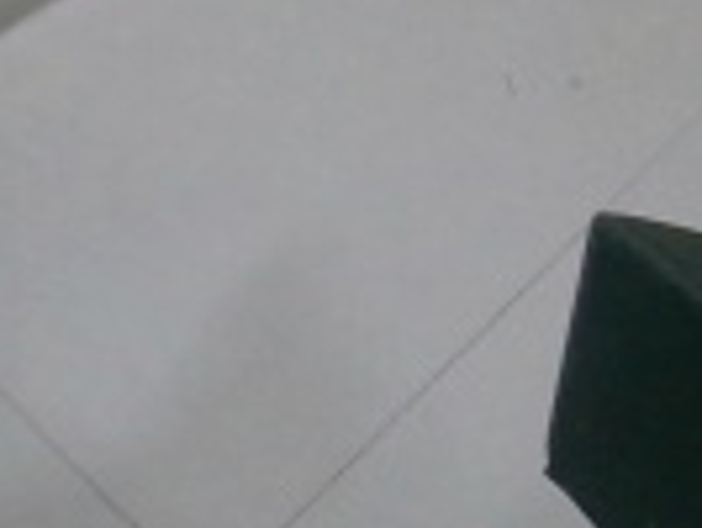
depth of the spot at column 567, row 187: 17.5 centimeters.
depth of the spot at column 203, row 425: 13.4 centimeters.
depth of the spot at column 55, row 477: 12.4 centimeters.
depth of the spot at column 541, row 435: 15.0 centimeters.
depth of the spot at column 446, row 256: 16.1 centimeters.
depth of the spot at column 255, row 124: 16.3 centimeters.
